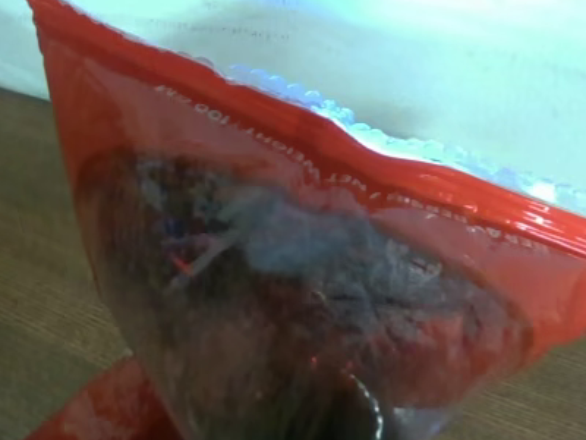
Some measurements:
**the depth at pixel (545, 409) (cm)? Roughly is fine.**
Roughly 22 centimeters from the viewpoint.

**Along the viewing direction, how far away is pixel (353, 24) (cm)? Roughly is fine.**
Pixel (353, 24) sits about 20 centimeters away.

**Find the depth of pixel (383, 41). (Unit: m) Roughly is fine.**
0.20 meters from the camera.

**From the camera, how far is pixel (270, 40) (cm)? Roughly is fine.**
Maybe 23 centimeters.

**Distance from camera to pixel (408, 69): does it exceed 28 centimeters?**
No

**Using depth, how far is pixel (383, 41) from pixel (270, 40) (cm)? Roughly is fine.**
They're about 6 centimeters apart.

